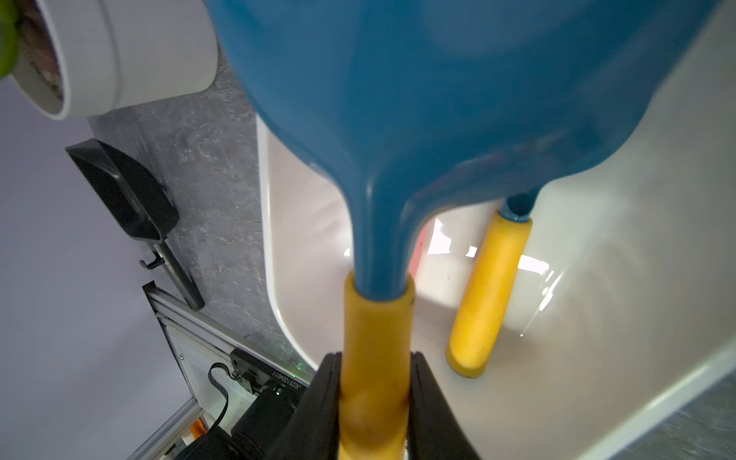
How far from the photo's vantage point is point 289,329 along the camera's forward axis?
156 mm

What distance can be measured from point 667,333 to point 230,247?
0.309 m

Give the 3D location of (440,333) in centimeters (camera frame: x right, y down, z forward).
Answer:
(5.0, 7.2, 18.3)

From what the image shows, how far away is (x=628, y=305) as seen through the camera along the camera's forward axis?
109 mm

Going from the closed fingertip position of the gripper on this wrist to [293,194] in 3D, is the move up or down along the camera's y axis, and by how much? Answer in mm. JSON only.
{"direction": "up", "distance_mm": 64}

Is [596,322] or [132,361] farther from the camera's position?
[132,361]

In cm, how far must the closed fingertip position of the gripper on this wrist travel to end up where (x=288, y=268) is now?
7.4

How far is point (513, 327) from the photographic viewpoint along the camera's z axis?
0.160 meters

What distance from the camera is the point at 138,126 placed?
10.42 inches

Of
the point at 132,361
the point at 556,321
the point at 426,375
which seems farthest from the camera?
the point at 132,361

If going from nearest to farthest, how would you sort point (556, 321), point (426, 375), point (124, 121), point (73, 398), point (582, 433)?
point (426, 375) < point (582, 433) < point (556, 321) < point (124, 121) < point (73, 398)

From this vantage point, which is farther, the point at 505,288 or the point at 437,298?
the point at 437,298

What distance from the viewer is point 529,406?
0.456ft

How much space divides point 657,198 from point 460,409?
14.0 centimetres

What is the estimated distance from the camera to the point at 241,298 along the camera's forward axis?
0.303m

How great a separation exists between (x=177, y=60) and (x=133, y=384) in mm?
558

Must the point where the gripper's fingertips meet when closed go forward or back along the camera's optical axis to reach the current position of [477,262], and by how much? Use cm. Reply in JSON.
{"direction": "forward", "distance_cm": 4.1}

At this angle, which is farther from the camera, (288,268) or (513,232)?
(288,268)

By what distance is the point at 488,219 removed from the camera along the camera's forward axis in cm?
14.1

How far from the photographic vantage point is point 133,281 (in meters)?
0.420

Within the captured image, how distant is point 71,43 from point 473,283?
210 mm

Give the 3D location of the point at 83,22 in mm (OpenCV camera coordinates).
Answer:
(-123, -80, 110)

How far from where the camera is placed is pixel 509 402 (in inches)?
5.82

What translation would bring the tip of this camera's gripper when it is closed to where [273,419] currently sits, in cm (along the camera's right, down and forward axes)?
(-11.3, 16.3, 20.8)

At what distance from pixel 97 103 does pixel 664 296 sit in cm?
26.7

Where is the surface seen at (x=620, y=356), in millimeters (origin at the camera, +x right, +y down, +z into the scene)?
(102, 50, 104)

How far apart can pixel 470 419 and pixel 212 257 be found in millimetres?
292
